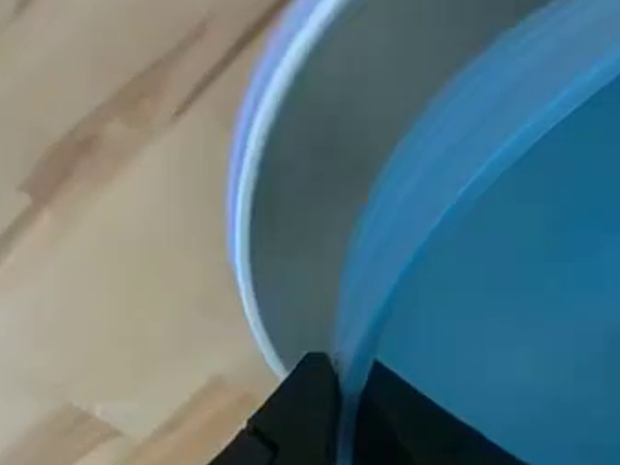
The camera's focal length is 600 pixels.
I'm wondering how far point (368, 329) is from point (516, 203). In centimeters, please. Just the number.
4.8
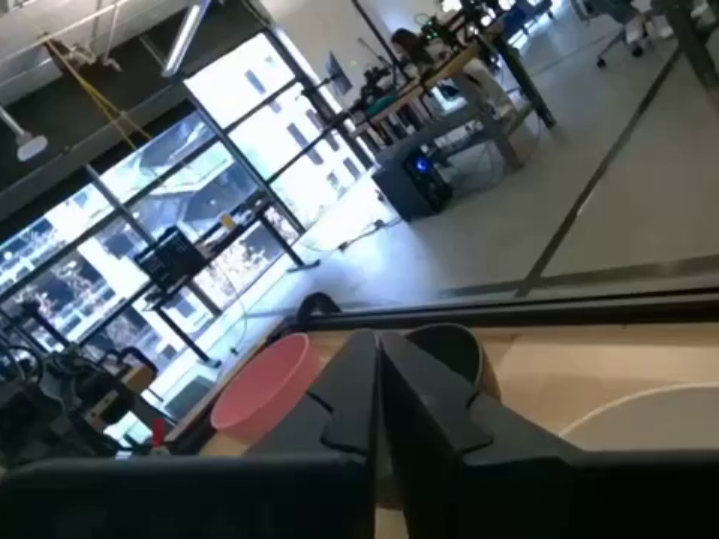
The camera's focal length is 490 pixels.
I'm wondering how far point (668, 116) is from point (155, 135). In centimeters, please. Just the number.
381.6
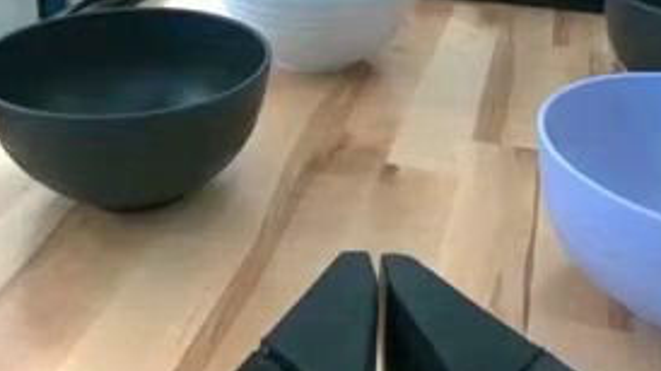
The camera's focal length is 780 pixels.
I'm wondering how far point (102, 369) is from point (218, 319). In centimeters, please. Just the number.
4.5
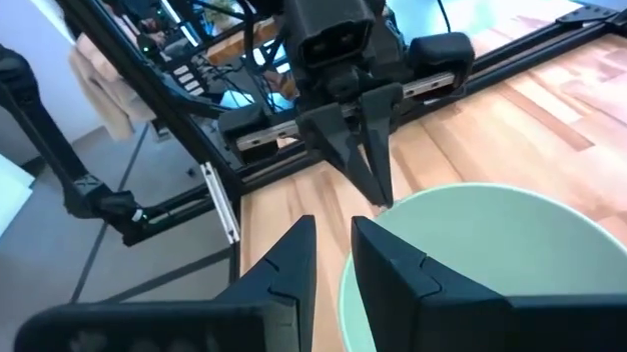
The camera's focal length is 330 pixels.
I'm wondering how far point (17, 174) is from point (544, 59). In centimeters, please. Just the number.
433.6
